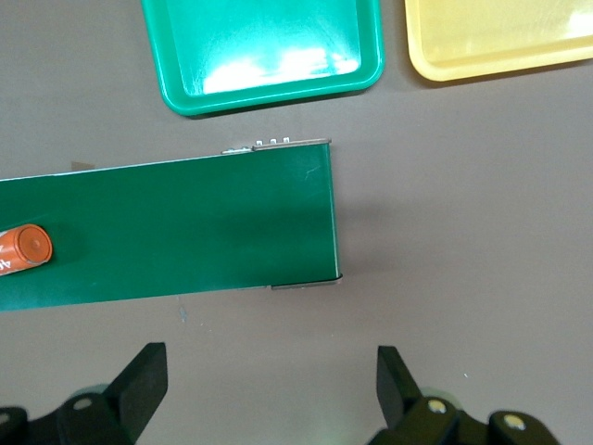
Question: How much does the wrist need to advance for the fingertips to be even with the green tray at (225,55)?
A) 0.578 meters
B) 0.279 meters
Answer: B) 0.279 meters

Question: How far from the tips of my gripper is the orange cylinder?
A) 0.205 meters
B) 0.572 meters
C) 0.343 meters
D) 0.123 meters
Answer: C) 0.343 meters

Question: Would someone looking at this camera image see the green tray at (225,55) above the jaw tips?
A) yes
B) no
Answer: A) yes

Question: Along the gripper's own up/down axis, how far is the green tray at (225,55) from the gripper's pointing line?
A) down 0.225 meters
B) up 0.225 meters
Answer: B) up 0.225 meters

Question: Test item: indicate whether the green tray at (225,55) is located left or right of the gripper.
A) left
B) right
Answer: A) left

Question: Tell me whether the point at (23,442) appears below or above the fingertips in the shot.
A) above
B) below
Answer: B) below

